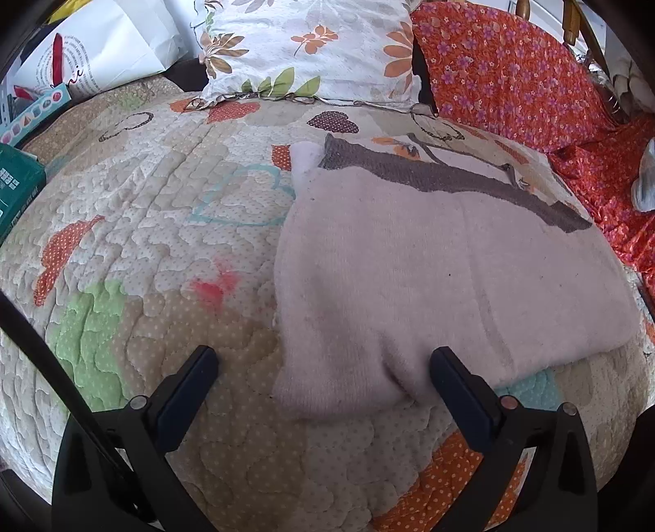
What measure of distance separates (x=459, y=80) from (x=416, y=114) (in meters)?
0.203

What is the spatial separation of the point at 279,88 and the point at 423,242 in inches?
14.86

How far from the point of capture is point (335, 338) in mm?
104

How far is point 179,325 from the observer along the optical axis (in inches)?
4.44

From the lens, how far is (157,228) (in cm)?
15.7

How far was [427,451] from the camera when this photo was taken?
9.0 cm

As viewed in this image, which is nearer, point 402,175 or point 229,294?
point 229,294

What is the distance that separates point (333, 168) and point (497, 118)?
23.58 inches

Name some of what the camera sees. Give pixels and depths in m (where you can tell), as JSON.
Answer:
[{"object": "orange flowered sheet", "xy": [512, 78]}, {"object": "patchwork quilt", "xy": [135, 229], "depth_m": 0.152}, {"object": "green box", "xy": [16, 188]}, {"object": "pale pink knit garment", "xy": [430, 270], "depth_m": 0.127}, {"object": "floral pillow", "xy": [311, 45]}]

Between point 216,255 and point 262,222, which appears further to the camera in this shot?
point 262,222

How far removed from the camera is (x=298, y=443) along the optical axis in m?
0.089

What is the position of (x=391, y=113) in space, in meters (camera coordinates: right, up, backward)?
(0.118, 0.283, -0.363)

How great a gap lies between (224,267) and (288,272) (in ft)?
0.157

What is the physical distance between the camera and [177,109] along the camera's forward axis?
1.019 feet

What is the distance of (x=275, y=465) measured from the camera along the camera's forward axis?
3.23 inches

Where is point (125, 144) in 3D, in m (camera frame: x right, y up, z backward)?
(-0.276, 0.182, -0.234)

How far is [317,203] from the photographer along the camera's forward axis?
147mm

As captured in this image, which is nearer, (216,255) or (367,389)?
(367,389)
